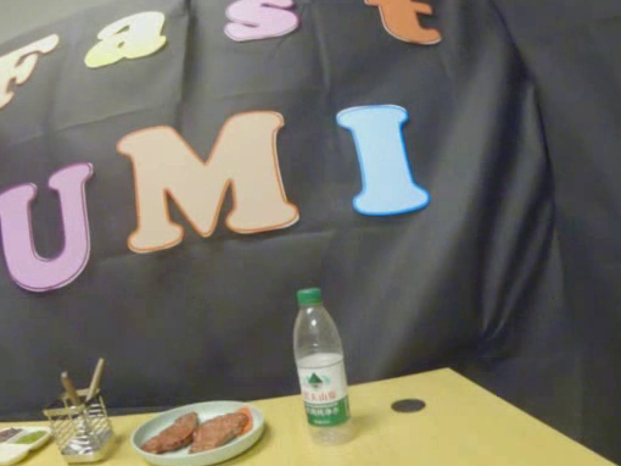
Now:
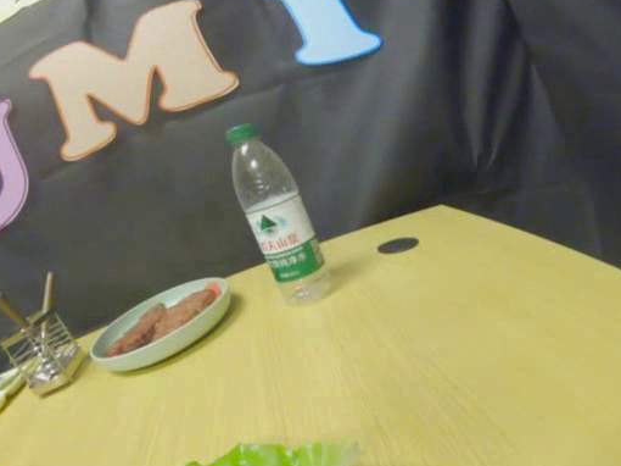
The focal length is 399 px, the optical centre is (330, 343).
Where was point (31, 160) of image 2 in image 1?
[97, 235]
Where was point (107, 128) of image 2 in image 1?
[175, 231]
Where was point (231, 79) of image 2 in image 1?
[293, 213]
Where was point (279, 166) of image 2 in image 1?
[330, 327]
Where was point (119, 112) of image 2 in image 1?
[190, 218]
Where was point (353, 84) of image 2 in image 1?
[396, 240]
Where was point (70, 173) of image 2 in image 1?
[130, 262]
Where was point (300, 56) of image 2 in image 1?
[356, 203]
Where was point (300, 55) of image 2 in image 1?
[356, 201]
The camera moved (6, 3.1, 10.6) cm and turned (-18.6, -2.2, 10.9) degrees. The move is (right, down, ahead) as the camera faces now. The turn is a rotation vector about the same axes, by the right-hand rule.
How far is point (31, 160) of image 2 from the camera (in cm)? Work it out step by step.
Match in image 1: (97, 235)
Lens distortion: too large to triangulate
Depth by eye ≈ 56.9 cm
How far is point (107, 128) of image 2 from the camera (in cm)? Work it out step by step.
Match in image 1: (175, 231)
Lens distortion: too large to triangulate
Depth by eye ≈ 58.0 cm
